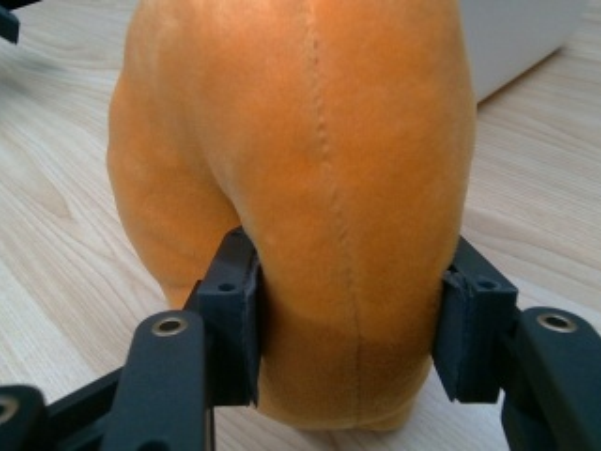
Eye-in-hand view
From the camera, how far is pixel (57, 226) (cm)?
23.0
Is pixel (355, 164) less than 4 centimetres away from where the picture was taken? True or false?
False
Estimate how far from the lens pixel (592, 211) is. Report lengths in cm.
19.8
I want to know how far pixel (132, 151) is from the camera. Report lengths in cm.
9.3
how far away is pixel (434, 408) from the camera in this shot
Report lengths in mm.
142
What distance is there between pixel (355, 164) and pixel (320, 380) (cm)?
4.6
